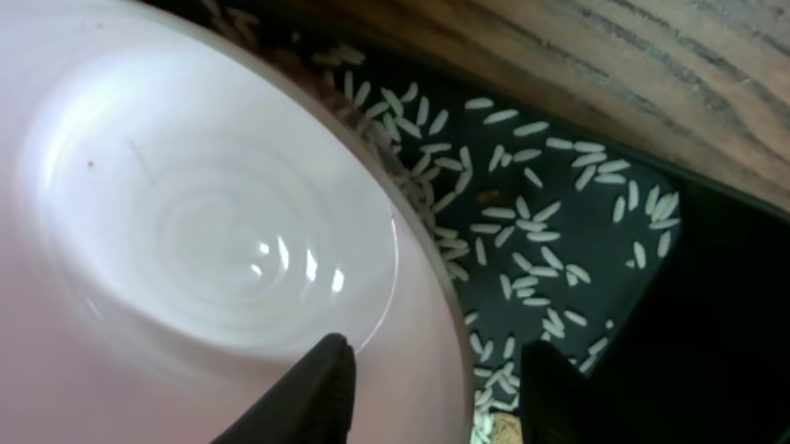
**Question:** Is the plate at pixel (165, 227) on the left or right of the gripper as seen in the photo?
**Answer:** Left.

**Question:** Give the vertical distance between the gripper's pointing direction and the plate in the hand-mounted camera view.
**Answer:** Up 0.5 cm.

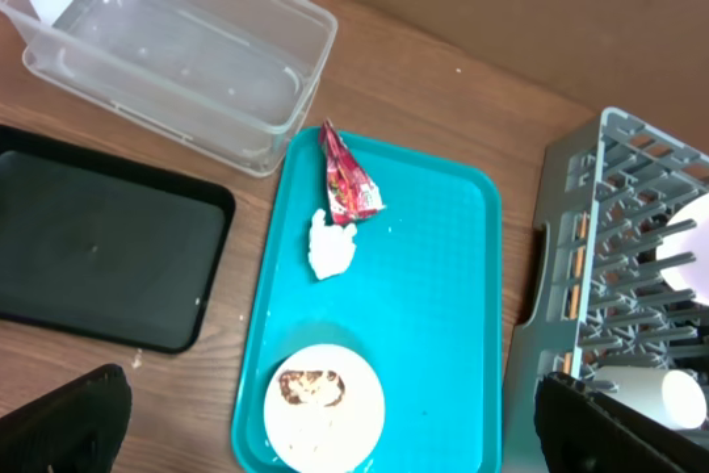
**Question:** Is the black tray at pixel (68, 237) on the left or right of the gripper as seen in the photo?
**Answer:** Left.

**Question:** Give the vertical distance between the gripper's pointing direction and the small bowl at pixel (323, 435) in the hand-mounted camera view.
**Answer:** Down 29.9 cm.

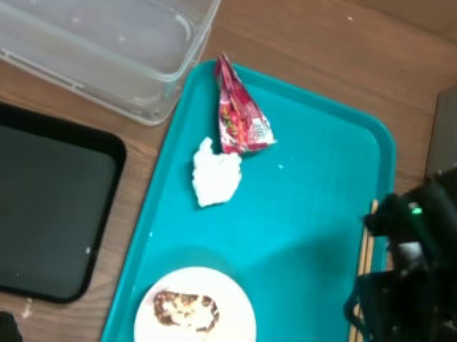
**Question:** Is the small bowl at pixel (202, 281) on the left or right of the gripper as seen in the photo?
**Answer:** Left.

